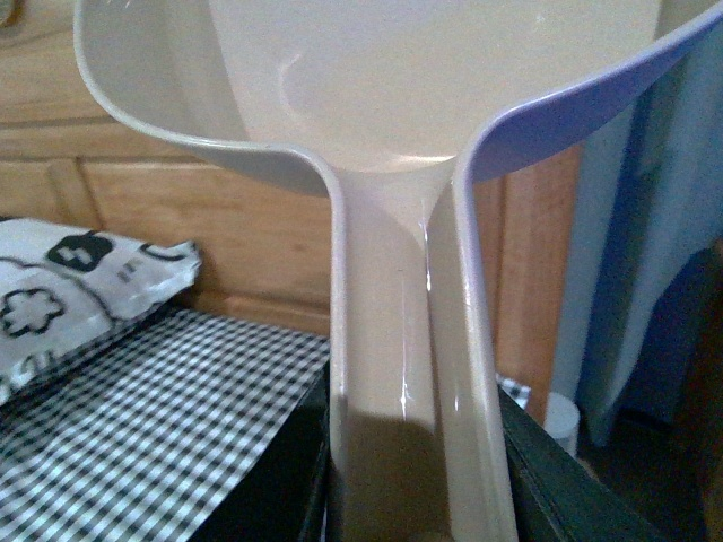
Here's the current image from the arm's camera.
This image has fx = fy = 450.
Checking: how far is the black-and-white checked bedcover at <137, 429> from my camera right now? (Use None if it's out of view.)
The camera is 49.2 cm from the black-and-white checked bedcover at <137, 429>.
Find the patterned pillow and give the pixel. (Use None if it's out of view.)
<68, 288>
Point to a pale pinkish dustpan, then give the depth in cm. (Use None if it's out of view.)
<395, 102>, 18.3 cm
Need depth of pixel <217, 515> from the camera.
About 6.1 cm from the camera.
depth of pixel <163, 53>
It's about 19.6 cm away.
